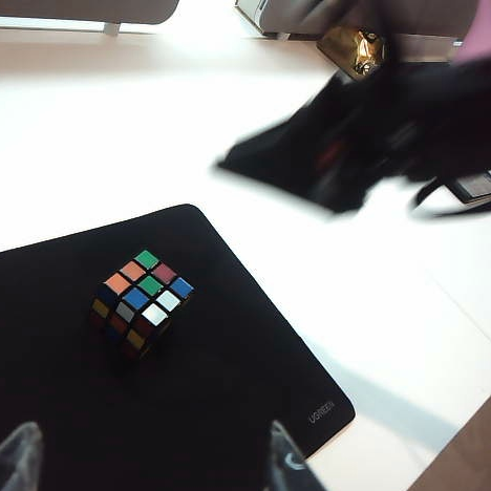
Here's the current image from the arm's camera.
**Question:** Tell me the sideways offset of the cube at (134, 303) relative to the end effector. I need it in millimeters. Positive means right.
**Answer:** -43

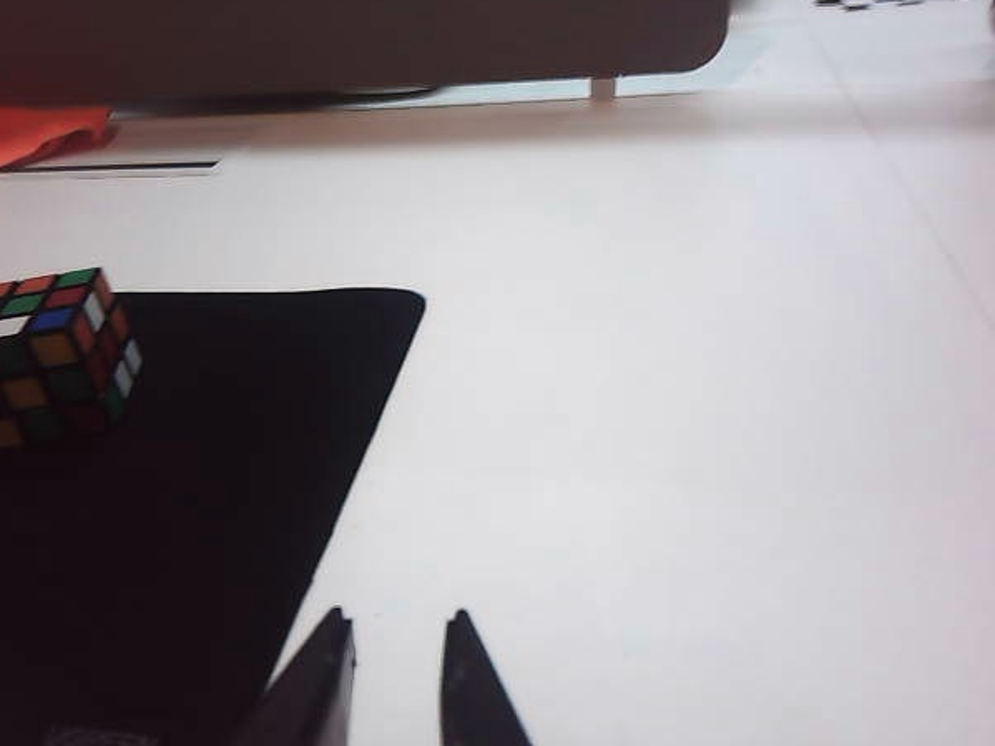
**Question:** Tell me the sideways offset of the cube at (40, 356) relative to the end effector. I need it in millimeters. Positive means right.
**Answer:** -180

